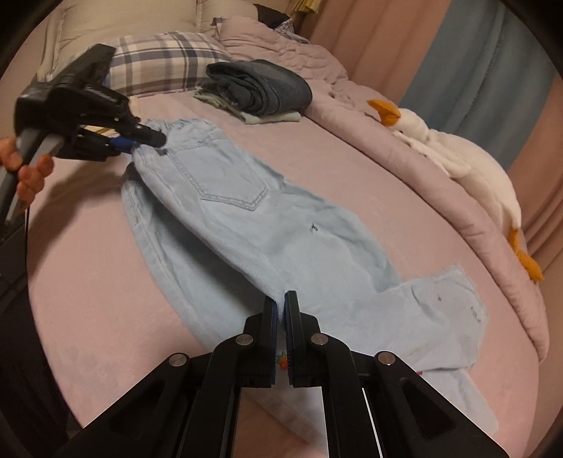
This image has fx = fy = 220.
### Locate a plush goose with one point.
column 457, row 159

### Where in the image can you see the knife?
I don't see the knife anywhere in the frame.

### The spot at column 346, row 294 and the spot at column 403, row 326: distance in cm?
8 cm

